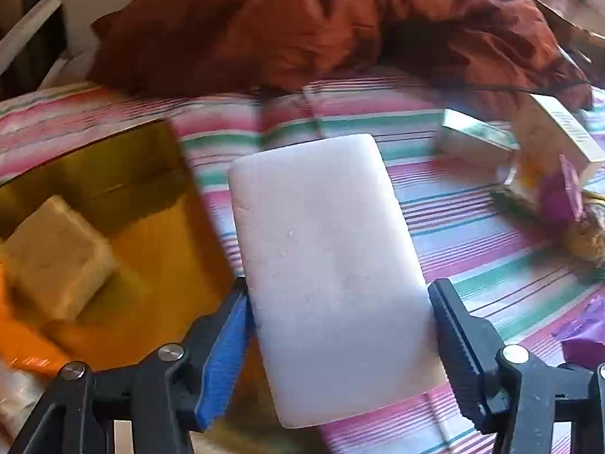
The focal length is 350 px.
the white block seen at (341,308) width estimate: 6 centimetres
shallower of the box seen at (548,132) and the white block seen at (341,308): the white block
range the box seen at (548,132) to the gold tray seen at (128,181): 38 centimetres
